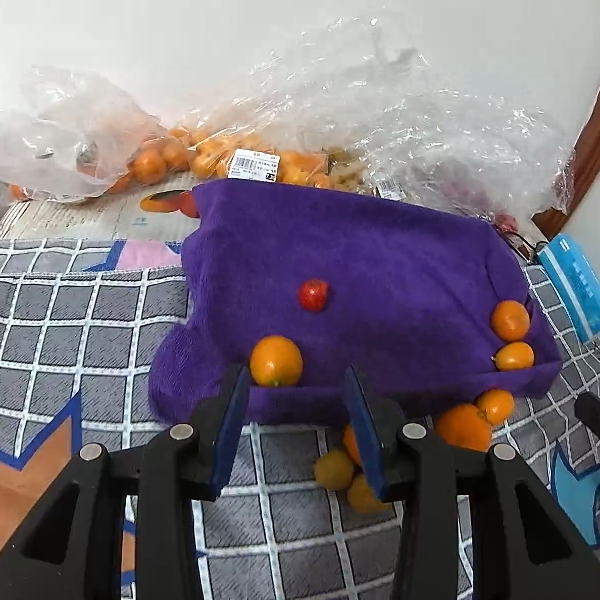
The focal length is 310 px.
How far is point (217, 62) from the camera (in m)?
0.297
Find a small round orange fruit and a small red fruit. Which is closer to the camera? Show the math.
Small round orange fruit: at (275, 363), depth ≈ 17.7 cm
Small red fruit: at (311, 295), depth ≈ 22.9 cm
Comparison: 17.7 < 22.9
Closer: small round orange fruit
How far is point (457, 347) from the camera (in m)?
0.248
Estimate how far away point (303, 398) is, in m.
0.165
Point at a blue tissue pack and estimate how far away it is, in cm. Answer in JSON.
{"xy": [558, 252], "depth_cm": 32.8}
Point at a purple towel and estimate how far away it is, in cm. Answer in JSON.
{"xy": [418, 279], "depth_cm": 29.1}
